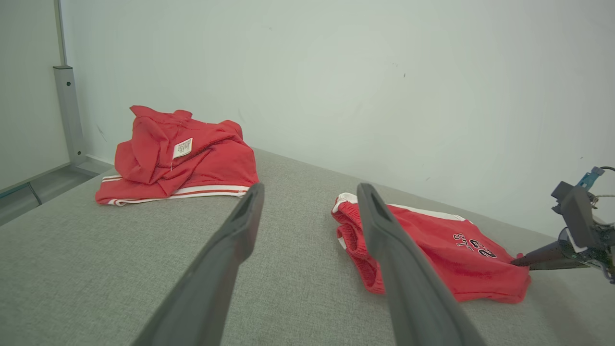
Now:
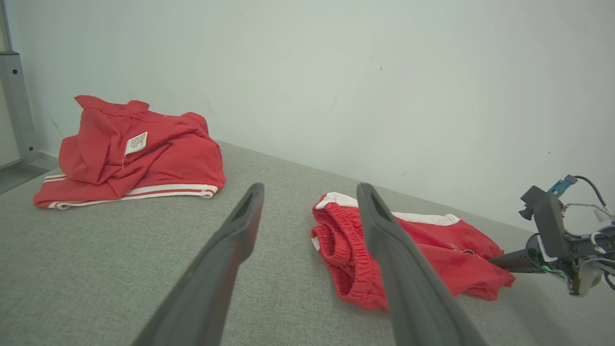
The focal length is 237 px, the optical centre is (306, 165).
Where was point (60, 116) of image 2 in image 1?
[106, 122]
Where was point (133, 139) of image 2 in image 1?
[180, 144]
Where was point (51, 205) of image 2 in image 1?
[110, 202]
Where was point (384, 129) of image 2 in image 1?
[409, 135]
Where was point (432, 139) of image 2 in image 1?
[458, 144]
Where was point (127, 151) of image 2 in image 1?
[174, 155]
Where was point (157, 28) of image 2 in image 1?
[193, 42]
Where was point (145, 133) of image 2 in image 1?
[190, 139]
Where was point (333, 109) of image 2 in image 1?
[357, 115]
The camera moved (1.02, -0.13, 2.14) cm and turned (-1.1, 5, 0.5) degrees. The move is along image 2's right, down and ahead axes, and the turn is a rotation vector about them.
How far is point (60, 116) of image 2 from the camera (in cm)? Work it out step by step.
Match in image 1: (106, 122)
Lens distortion: too large to triangulate
Depth ≈ 65.2 cm
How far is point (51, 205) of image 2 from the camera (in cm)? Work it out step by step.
Match in image 1: (110, 202)
Lens distortion: too large to triangulate
Depth ≈ 23.1 cm
